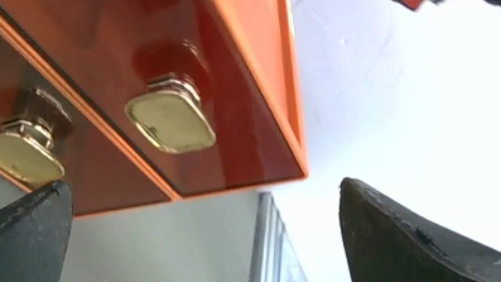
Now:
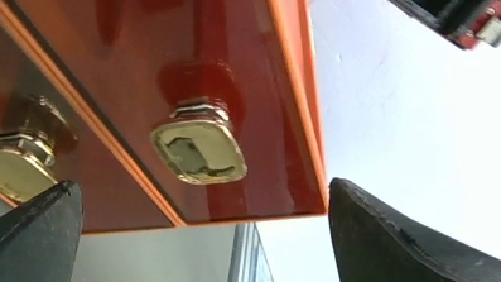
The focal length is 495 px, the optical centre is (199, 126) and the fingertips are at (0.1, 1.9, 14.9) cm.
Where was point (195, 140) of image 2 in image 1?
[165, 111]
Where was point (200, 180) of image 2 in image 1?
[175, 148]
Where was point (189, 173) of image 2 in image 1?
[165, 142]
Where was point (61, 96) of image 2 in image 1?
[50, 84]
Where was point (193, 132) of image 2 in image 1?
[161, 103]
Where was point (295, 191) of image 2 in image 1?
[270, 157]
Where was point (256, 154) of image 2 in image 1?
[227, 123]
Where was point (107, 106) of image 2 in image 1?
[92, 91]
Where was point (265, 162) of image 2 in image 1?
[236, 129]
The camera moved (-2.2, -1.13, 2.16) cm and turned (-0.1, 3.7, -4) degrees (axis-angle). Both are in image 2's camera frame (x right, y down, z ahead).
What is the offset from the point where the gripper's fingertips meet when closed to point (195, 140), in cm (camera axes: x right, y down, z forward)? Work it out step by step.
Same point in image 1: (165, 111)
Lens distortion: small
With the camera's turn undone = (165, 111) rotated by (0.1, -3.7, 4) degrees = (134, 107)
Parallax in x = 134 - 195 = -61 px
Pixels from centre = 134 - 199 = -65 px
Depth = (focal length * move right - pixels from centre * move ahead) / parallax = (495 * (-2.2) - (-65) * 2.16) / (-61) = (-1089 - (-140.4)) / (-61) = -948.6 / (-61) = 15.6 cm
Right of the camera = (x - centre x) * depth / focal length = (195 - 199) * 15.6 / 495 = -0.1 cm
Down from the camera = (y - centre y) * depth / focal length = (140 - 126) * 15.6 / 495 = 0.4 cm
From the fingertips = (right, down, depth) - fingertips = (-0.1, 0.4, 15.6) - (0.1, 1.9, 14.9) = (-0.2, -1.5, 0.7) cm
If I closed now, would that point be between the fingertips? no
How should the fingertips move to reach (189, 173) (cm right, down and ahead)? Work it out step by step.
Same point in image 1: (165, 142)
Lens distortion: small
With the camera's turn undone = (165, 142) rotated by (0.1, -3.7, 4) degrees = (132, 138)
Parallax in x = 132 - 189 = -57 px
Pixels from centre = 132 - 199 = -67 px
Depth = (focal length * move right - pixels from centre * move ahead) / parallax = (495 * (-2.2) - (-67) * 2.16) / (-57) = (-1089 - (-144.72)) / (-57) = -944.28 / (-57) = 16.6 cm
Right of the camera = (x - centre x) * depth / focal length = (189 - 199) * 16.6 / 495 = -0.3 cm
Down from the camera = (y - centre y) * depth / focal length = (173 - 126) * 16.6 / 495 = 1.6 cm
From the fingertips = (right, down, depth) - fingertips = (-0.3, 1.6, 16.6) - (0.1, 1.9, 14.9) = (-0.4, -0.3, 1.7) cm
If I closed now, would that point be between the fingertips? maybe
